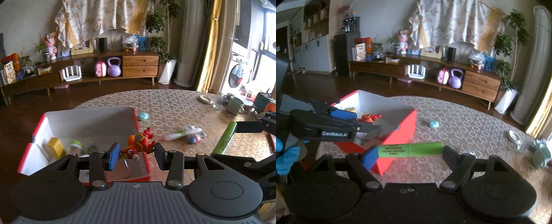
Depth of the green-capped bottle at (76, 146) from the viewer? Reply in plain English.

The camera sees the green-capped bottle at (76, 146) at a depth of 0.314 metres.

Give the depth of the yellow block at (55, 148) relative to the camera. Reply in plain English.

The estimated depth of the yellow block at (55, 148) from the camera is 0.275 metres.

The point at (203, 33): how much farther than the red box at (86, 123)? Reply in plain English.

Along the depth axis, the point at (203, 33) lies beyond the red box at (86, 123) by 1.007 metres.

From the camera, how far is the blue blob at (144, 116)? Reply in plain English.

The blue blob at (144, 116) sits 0.478 metres from the camera.

